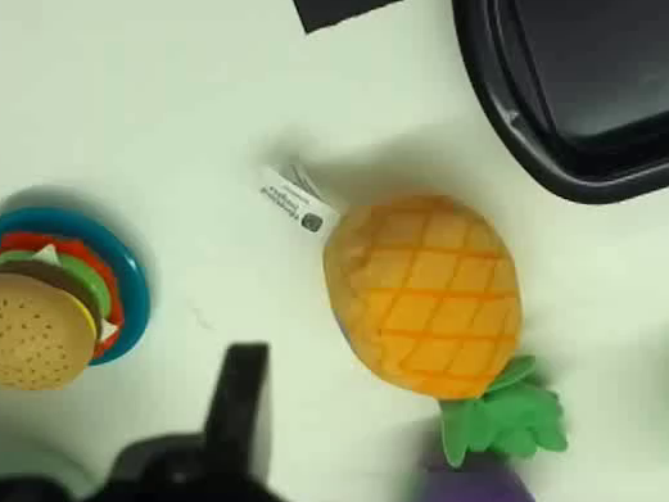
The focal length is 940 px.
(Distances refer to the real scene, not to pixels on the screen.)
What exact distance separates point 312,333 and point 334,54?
0.493 feet

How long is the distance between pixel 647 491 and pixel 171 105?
0.325 meters

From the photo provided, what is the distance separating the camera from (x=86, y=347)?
0.470 metres

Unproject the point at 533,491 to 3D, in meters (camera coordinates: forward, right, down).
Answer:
(0.521, 0.110, 0.133)

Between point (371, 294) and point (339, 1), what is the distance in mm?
136

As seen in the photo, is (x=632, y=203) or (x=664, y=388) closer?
(x=632, y=203)

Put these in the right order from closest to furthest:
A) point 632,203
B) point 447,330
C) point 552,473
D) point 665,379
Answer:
1. point 447,330
2. point 632,203
3. point 665,379
4. point 552,473

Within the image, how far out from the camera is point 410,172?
0.458 meters

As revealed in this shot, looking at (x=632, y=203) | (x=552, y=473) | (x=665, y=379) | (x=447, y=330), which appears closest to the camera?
(x=447, y=330)

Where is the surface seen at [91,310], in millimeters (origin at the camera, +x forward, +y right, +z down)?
(477, -123, 30)

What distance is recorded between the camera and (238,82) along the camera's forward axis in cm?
45.4

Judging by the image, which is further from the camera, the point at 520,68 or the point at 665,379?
the point at 665,379

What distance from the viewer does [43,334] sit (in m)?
0.459

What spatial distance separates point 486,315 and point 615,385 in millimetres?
113

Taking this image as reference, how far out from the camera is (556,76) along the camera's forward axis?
425 millimetres

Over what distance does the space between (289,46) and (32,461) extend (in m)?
0.291

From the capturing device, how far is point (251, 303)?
19.79 inches

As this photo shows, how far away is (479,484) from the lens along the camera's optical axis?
18.58 inches

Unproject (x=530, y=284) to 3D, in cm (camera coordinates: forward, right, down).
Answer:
(47.0, 9.8, 1.7)

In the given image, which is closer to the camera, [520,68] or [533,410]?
[520,68]

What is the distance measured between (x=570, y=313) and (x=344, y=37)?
17.7 cm

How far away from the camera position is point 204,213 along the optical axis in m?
0.485

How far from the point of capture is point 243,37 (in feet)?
1.457
